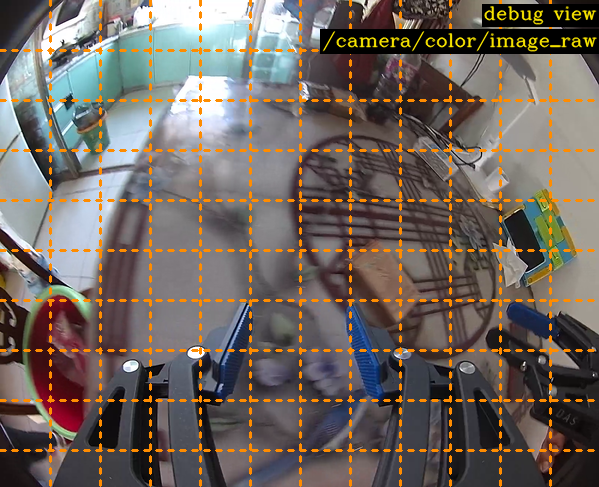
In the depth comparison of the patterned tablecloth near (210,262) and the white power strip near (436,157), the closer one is the patterned tablecloth.
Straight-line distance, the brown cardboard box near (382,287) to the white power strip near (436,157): 384mm.
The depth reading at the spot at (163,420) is 141mm.
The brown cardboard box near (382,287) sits 237mm from the camera.
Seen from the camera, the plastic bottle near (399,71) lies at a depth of 340mm.
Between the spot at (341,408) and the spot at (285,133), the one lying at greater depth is the spot at (285,133).
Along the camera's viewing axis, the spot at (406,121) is 554mm out.
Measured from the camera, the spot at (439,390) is 58mm away.
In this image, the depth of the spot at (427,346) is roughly 241mm.
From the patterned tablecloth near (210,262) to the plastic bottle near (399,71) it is 508mm.
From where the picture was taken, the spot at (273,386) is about 186mm away.
